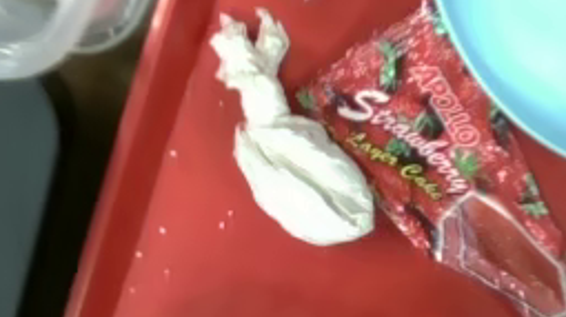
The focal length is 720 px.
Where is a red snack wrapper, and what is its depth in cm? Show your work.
Position in the image: (398, 103)
Opposite edges: (397, 226), (516, 149)
Size in pixels = √((516 − 397)² + (226 − 149)²) = 142 px
True size ≈ 5.1 cm
Distance = focal length × true size / size in pixels = 720 × 5.1 / 142 = 25.9 cm
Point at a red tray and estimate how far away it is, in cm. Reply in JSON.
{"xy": [211, 302], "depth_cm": 27.0}
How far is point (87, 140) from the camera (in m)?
0.252
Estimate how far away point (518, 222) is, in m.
0.264
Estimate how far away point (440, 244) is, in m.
0.265
